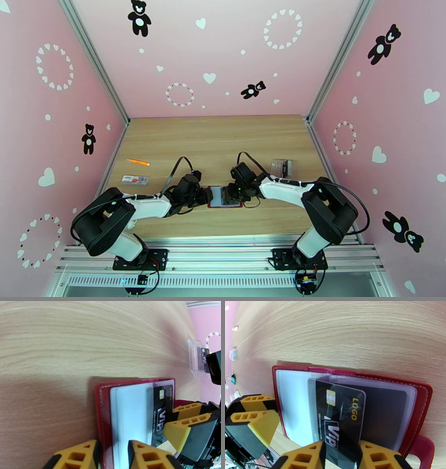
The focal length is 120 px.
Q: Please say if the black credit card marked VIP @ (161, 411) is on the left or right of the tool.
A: Pretty sure it's right.
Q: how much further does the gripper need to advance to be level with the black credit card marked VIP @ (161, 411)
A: I'd say 4.9 cm.
